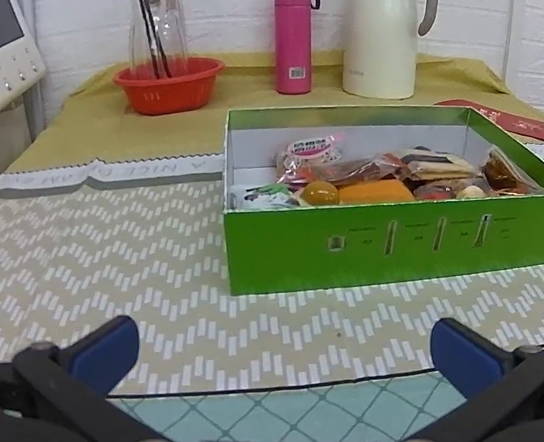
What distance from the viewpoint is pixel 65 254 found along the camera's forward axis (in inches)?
14.17

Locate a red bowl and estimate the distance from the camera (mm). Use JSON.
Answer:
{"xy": [170, 85], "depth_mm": 636}

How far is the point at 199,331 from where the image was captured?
0.943 feet

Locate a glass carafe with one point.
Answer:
[158, 22]

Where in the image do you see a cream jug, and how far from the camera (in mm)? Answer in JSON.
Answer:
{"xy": [387, 25], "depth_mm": 676}

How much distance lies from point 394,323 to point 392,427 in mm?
83

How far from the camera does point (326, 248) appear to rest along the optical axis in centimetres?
29.8

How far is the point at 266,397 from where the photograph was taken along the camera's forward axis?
24.1 centimetres

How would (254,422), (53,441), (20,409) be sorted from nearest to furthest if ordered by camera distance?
(53,441), (20,409), (254,422)

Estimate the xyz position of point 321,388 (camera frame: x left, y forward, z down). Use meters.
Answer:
(-0.028, 0.245, 0.096)

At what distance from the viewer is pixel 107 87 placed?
777mm

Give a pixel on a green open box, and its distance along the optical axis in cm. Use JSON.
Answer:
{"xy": [396, 245], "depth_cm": 30.2}

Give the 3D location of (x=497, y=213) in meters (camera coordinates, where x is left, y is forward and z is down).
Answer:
(-0.161, 0.295, -0.005)

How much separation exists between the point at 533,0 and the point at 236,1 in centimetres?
62.4

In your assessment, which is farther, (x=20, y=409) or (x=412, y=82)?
(x=412, y=82)

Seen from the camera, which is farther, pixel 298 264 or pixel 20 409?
pixel 298 264

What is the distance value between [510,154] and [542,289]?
154 millimetres

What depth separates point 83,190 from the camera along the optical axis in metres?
0.450

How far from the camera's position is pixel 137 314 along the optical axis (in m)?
0.301

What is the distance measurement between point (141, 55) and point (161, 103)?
9.0 cm

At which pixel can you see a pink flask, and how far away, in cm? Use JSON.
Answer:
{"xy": [295, 37], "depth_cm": 71.6}

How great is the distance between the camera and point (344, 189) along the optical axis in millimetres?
363
